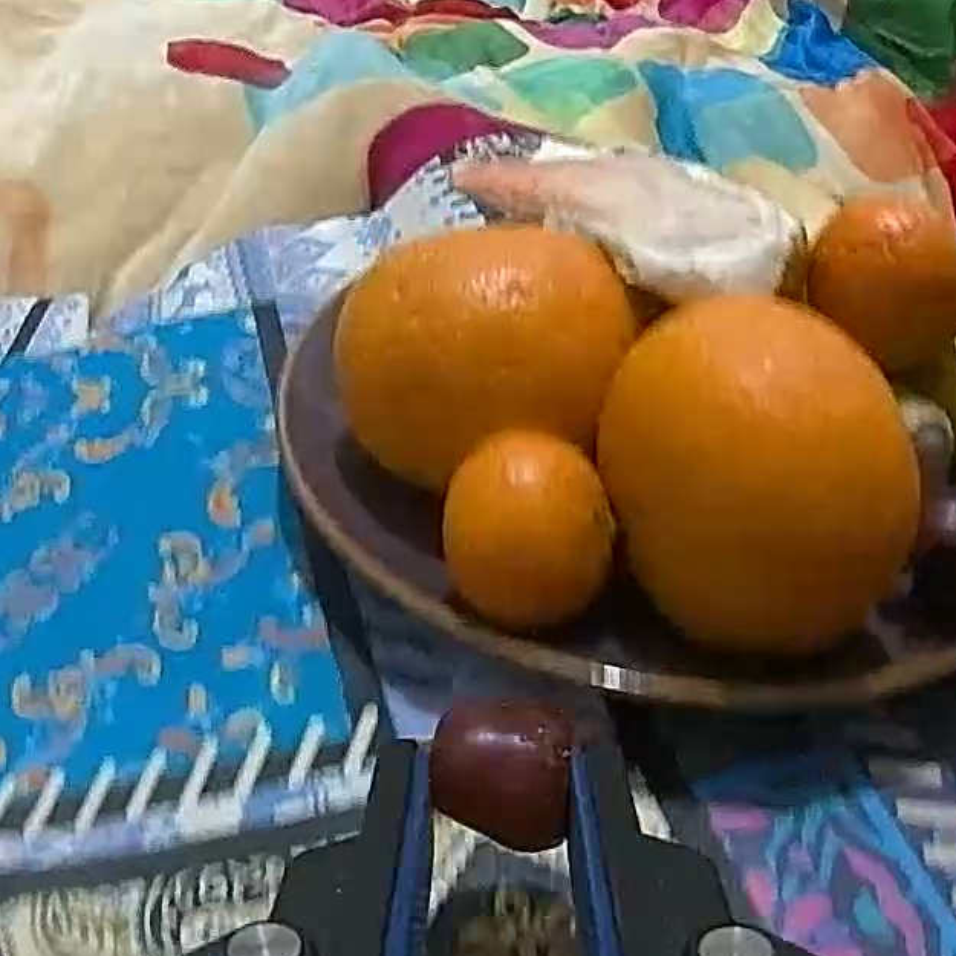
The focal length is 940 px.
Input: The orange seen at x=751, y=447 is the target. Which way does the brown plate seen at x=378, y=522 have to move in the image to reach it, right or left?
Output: Right
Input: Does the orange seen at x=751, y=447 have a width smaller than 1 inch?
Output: No
